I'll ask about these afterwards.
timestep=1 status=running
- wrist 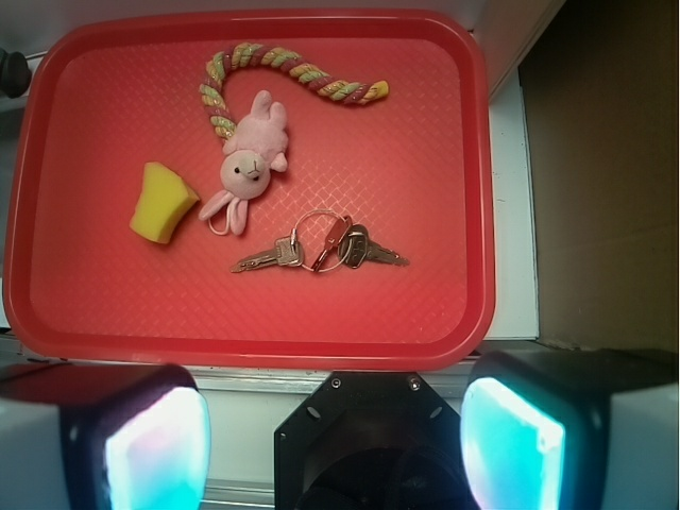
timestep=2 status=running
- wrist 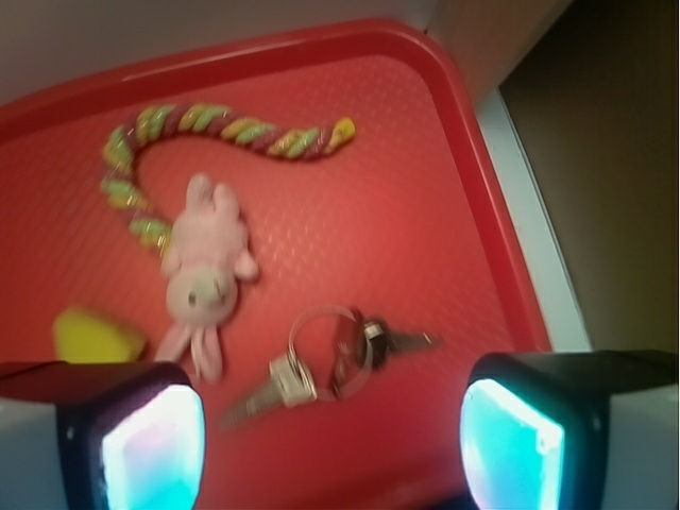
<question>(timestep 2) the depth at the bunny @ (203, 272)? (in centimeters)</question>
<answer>23.0 cm</answer>
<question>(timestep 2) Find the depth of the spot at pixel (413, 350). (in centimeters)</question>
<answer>25.8 cm</answer>
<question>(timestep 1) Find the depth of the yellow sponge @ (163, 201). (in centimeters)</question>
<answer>31.2 cm</answer>
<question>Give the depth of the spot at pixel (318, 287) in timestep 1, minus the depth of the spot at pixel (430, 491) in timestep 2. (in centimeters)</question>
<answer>9.0 cm</answer>
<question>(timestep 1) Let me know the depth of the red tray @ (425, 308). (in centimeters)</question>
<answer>32.0 cm</answer>
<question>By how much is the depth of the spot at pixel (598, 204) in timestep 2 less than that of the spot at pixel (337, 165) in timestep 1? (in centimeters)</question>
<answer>8.0 cm</answer>
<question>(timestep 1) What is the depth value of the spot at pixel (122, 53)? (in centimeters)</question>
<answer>34.6 cm</answer>
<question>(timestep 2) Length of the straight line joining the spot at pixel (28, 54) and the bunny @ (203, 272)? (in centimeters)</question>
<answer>19.9 cm</answer>
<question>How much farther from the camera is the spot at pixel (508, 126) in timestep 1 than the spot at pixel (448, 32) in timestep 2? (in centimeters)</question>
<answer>8.9 cm</answer>
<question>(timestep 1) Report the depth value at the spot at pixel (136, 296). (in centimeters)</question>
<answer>32.2 cm</answer>
